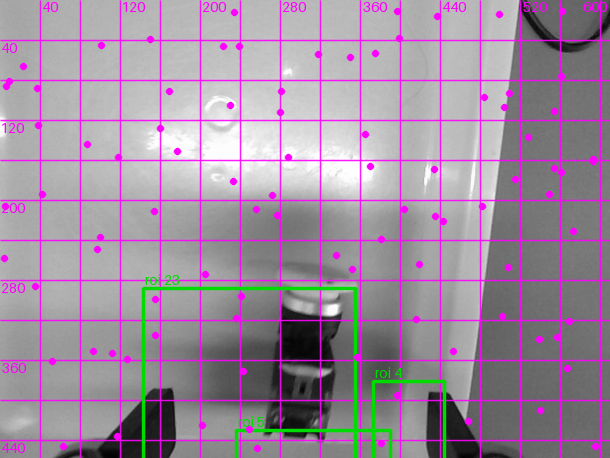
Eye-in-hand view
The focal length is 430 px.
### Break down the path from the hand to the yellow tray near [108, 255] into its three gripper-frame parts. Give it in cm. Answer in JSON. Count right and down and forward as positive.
{"right_cm": -10.1, "down_cm": -4.9, "forward_cm": 5.7}

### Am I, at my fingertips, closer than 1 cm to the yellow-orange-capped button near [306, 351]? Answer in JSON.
{"estimate": false}

